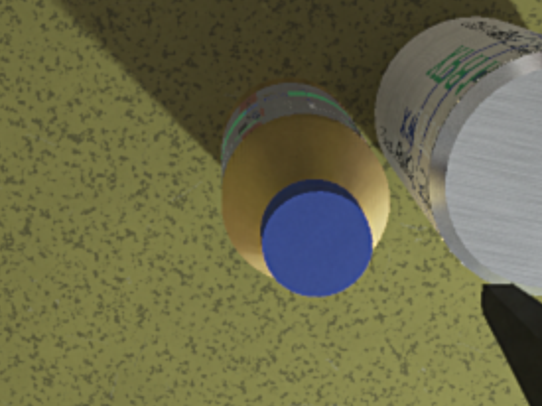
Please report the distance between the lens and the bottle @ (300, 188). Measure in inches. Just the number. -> 10.1
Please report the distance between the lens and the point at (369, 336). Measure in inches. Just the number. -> 15.9
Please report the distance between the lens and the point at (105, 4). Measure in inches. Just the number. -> 14.2
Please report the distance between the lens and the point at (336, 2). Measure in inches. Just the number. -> 14.3
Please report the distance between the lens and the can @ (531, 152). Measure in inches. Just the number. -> 10.6
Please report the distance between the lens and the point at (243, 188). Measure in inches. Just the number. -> 11.0
